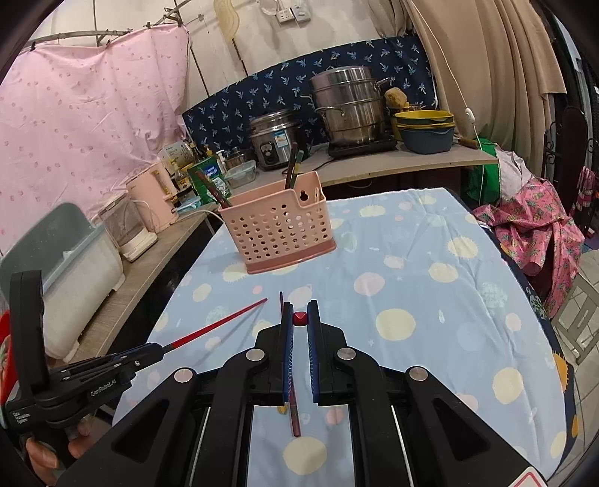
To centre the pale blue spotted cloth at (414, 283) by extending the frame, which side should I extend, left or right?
right

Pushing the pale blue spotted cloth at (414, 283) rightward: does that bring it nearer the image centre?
no

